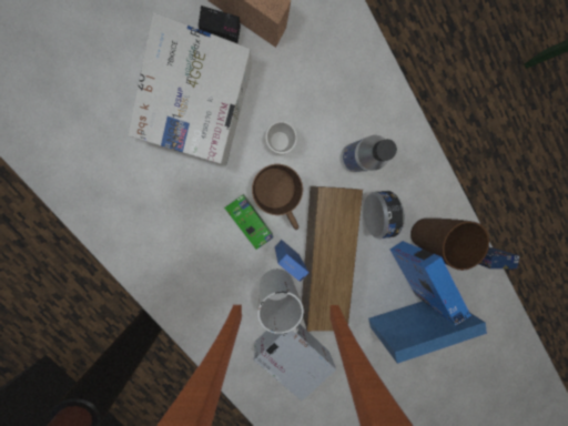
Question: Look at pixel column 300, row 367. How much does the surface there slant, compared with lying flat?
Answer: 0°

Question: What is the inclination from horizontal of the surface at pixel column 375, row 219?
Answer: 90°

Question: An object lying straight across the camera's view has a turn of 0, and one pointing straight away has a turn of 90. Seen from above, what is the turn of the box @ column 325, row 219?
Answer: 87°

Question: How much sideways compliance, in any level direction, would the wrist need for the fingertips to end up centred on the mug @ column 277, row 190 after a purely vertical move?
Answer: 7.8 centimeters

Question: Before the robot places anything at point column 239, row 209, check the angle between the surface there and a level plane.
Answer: 0°

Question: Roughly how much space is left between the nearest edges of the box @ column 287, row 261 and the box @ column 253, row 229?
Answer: 2.1 centimeters

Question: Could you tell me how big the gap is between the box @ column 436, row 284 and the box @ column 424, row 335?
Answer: 1.6 centimeters

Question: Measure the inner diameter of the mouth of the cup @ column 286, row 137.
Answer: 4.7 centimeters

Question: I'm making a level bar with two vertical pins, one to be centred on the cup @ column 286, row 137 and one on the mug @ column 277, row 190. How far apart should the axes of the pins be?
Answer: 8.6 centimeters

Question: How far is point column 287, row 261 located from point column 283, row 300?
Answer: 13.7 centimeters

